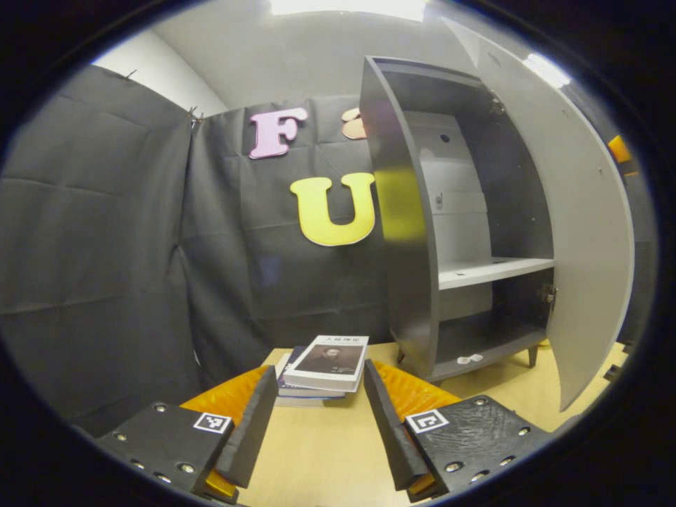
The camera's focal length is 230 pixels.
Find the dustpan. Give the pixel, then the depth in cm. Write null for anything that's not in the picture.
null
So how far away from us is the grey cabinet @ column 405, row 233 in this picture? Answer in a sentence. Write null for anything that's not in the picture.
It's roughly 47.8 cm from the lens.
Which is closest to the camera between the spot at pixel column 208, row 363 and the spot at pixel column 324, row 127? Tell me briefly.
the spot at pixel column 208, row 363
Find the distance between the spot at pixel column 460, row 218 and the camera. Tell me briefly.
Around 66.7 cm.
